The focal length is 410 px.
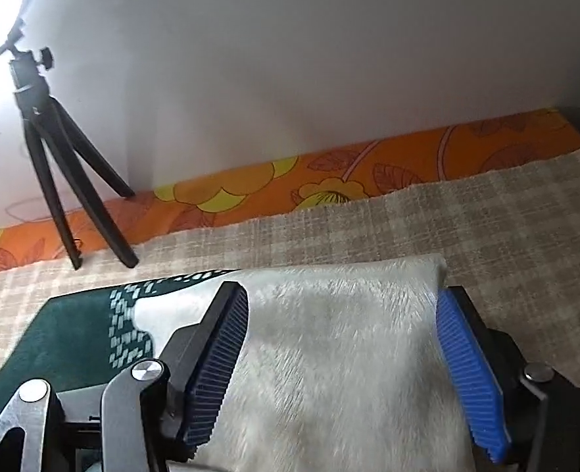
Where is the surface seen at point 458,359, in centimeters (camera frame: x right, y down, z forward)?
(4.3, 3.4, 9.6)

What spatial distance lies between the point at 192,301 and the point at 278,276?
0.170ft

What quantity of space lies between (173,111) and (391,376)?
308 mm

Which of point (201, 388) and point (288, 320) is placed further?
point (288, 320)

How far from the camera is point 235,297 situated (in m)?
0.119

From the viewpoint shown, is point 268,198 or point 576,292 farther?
point 268,198

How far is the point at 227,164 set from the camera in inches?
16.34

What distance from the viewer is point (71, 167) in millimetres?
307

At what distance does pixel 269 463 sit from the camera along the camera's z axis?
0.174 m

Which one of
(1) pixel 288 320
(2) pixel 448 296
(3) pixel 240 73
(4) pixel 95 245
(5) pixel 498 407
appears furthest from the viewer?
(4) pixel 95 245

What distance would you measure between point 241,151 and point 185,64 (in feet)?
0.363

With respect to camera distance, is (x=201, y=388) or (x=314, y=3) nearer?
(x=201, y=388)

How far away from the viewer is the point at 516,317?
0.244m

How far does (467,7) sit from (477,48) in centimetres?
4.6

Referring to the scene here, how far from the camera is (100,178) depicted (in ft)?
1.369

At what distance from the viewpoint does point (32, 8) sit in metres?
0.265

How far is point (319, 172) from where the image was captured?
38.7cm

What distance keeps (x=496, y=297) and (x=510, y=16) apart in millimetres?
269

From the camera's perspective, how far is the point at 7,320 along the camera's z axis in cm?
34.9

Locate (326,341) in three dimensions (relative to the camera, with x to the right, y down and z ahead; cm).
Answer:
(1.8, 5.6, 20.7)

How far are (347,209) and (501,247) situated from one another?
0.132m

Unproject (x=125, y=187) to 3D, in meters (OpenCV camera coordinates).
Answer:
(-0.184, -0.049, 0.419)

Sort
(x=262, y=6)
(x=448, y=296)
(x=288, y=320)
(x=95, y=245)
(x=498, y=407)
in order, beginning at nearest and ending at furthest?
(x=498, y=407)
(x=448, y=296)
(x=288, y=320)
(x=262, y=6)
(x=95, y=245)
